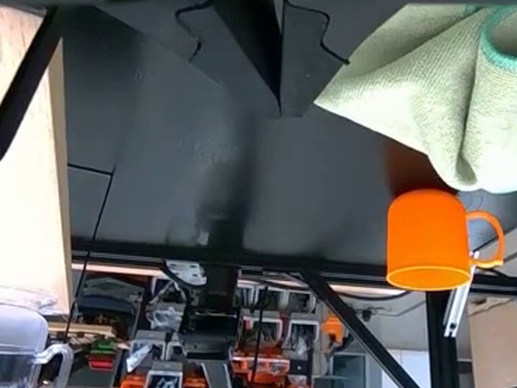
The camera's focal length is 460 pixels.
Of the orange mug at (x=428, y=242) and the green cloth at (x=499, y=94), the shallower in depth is the green cloth.
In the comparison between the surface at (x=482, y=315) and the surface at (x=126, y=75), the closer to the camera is the surface at (x=126, y=75).
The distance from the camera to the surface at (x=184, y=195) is 0.552 m.
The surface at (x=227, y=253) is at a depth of 0.739 m.
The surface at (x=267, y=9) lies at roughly 0.087 m from the camera.
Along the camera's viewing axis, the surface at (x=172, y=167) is 0.492 m out.
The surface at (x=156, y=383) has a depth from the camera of 2.099 m.
